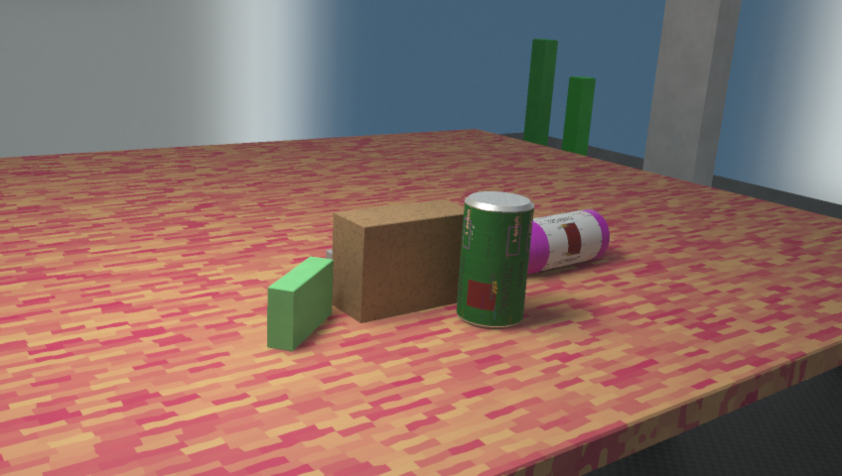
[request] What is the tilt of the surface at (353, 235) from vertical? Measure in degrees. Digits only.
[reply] 0
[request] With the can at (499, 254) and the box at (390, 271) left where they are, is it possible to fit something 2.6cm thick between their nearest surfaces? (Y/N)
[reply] N.
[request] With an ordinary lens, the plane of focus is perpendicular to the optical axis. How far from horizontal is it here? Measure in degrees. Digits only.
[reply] 74
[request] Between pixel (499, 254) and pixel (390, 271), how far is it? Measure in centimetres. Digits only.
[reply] 10.6
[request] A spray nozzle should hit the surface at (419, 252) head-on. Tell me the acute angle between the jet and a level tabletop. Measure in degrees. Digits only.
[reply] 0
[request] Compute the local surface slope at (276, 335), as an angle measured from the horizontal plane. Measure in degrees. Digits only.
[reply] 90
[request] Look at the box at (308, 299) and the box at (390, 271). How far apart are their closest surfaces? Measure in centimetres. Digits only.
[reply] 1.2
